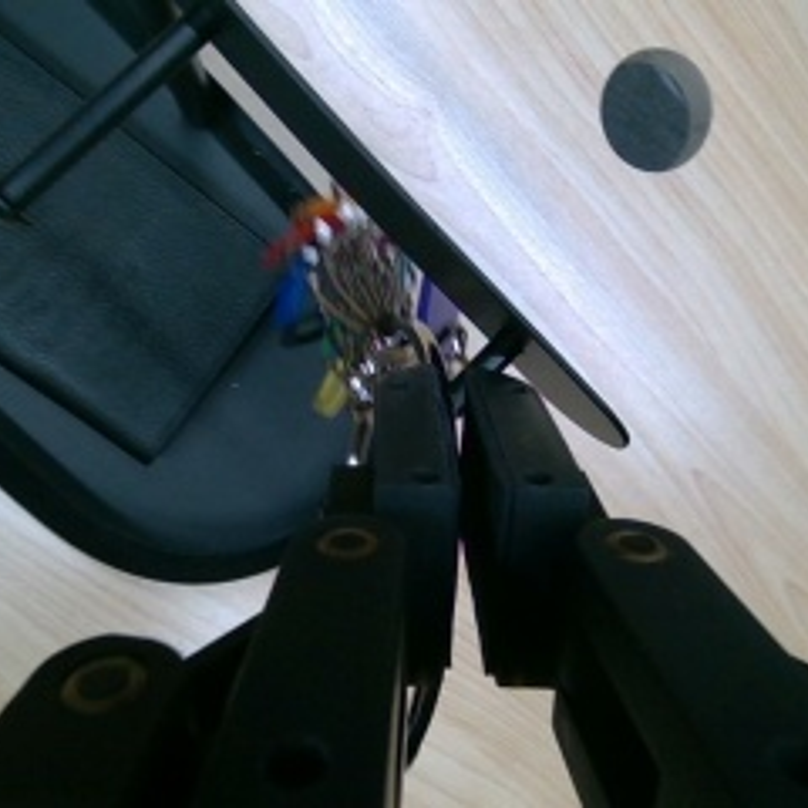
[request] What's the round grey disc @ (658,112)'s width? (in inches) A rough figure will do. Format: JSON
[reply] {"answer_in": 2}
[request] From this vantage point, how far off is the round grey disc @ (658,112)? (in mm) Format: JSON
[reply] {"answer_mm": 306}
